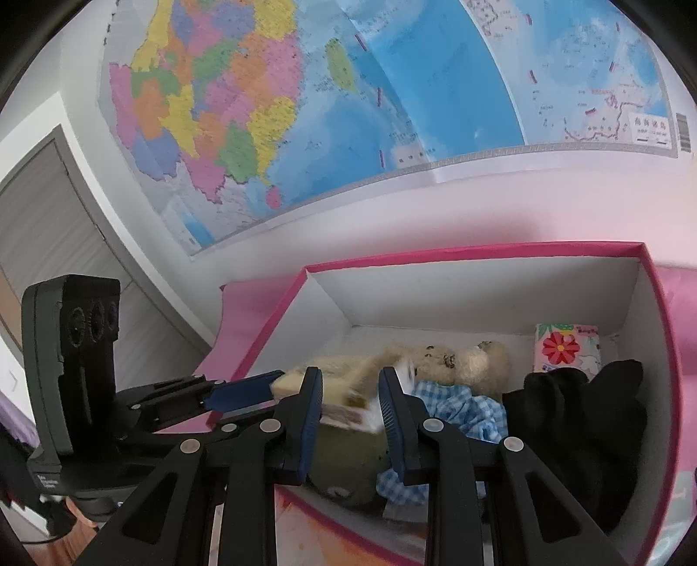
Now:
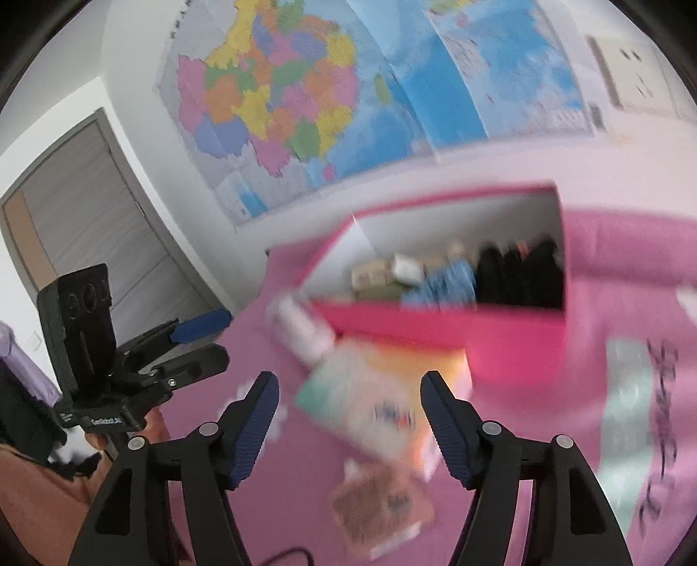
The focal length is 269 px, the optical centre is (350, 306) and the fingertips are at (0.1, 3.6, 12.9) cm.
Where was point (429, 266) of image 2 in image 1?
[422, 371]
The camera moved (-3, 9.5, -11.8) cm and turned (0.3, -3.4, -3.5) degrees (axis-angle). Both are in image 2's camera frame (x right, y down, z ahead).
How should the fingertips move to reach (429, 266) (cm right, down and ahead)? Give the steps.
Same point in image 1: (422, 371)
Lens distortion: small
Corrected for the turn = (422, 371) rotated by (-0.3, 3.4, 3.5) degrees = (435, 378)
Disparity in y = 378 - 266 = 112 px
Pixels from centre = 378 - 306 = 72 px
Depth = (focal length * move down - pixels from centre * move ahead) / disparity = (269 * 9.5 - 72 * (-11.8)) / 112 = (2555.5 - (-849.6)) / 112 = 3405.1 / 112 = 30.4 cm
Right of the camera ~ 9.3 cm
Down from the camera ~ -4.7 cm
From the fingertips = (right, down, depth) - fingertips = (9.3, -4.7, 30.4) - (0.1, 3.6, 12.9) = (9.2, -8.3, 17.5) cm
Is that point where the fingertips would close? no
